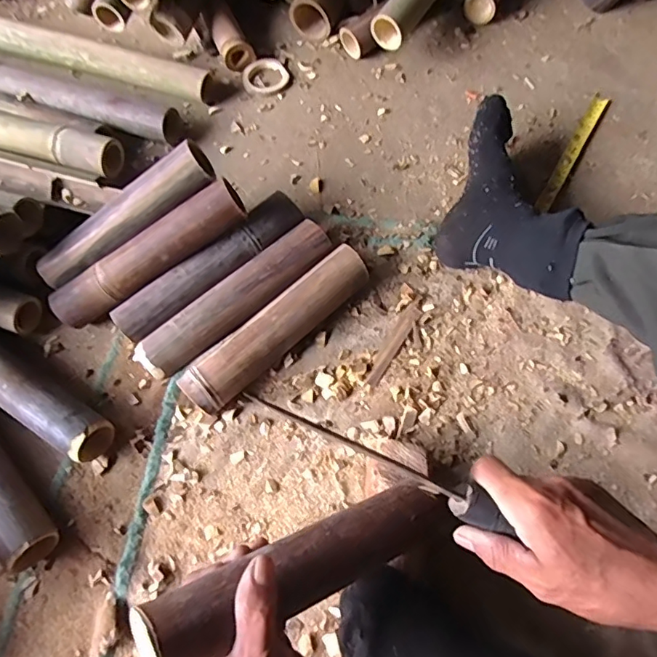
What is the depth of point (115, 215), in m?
0.625
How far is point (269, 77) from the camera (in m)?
0.848
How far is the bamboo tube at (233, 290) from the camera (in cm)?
65.1
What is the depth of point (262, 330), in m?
0.595
